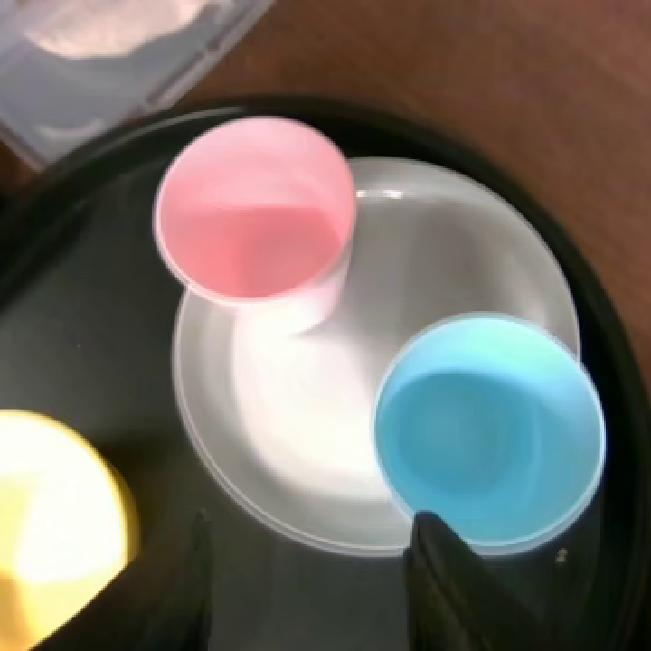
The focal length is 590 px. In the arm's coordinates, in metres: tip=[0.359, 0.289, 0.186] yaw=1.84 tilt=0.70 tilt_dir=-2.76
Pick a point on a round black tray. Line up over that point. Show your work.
Round black tray: pixel (51, 319)
Going straight down, the gripper lands at: (342, 504)
Error right in the image ≈ -0.155 m
Error up in the image ≈ 0.093 m
Image right, in the arm's axes = (cos(yaw), sin(yaw)) = (cos(1.84), sin(1.84)) = (-0.266, 0.964)
Image up, in the arm's axes = (-sin(yaw), cos(yaw)) = (-0.964, -0.266)
Move = error right × image right + error up × image up = -0.155 × (-0.266, 0.964) + 0.093 × (-0.964, -0.266) = (-0.048, -0.174) m
Target = tip + move = (0.359, 0.289) + (-0.048, -0.174) = (0.311, 0.115) m
Length of the move = √((-0.048)² + (-0.174)²) = 0.180 m
Lined up before moving (within 0.02 m)? 0.180 ≥ 0.02, so no
